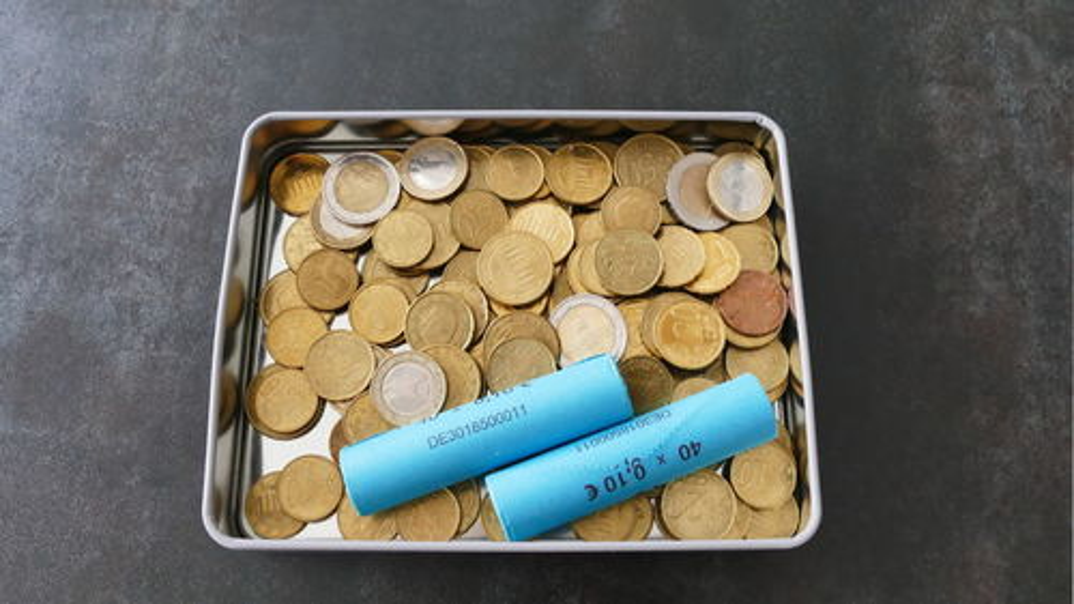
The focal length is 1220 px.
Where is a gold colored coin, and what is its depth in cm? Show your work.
Pixel: (617, 523)
Endpoints: (574, 534), (651, 514)
Size in pixels = √((651 - 574)² + (534 - 514)²) = 80 px
Actual size ≈ 2.3 cm
Depth = focal length · actual size / size in pixels = 1220 · 2.3 / 80 = 35.1 cm
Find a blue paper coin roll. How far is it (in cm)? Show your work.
Pixel: (630, 458)
Endpoints: (497, 512), (770, 403)
Size in pixels = √((770 - 497)² + (512 - 403)²) = 294 px
Actual size ≈ 8.1 cm
Depth = focal length · actual size / size in pixels = 1220 · 8.1 / 294 = 33.6 cm
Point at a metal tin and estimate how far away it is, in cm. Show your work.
Pixel: (267, 256)
Endpoints: (215, 338), (800, 269)
Size in pixels = √((800 - 215)² + (338 - 269)²) = 589 px
Actual size ≈ 18.0 cm
Depth = focal length · actual size / size in pixels = 1220 · 18.0 / 589 = 37.3 cm
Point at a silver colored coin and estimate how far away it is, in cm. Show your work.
Pixel: (589, 327)
Endpoints: (548, 319), (626, 336)
Size in pixels = √((626 - 548)² + (336 - 319)²) = 80 px
Actual size ≈ 2.4 cm
Depth = focal length · actual size / size in pixels = 1220 · 2.4 / 80 = 36.6 cm
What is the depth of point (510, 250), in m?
0.37
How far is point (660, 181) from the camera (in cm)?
37.9
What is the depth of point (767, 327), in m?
0.36
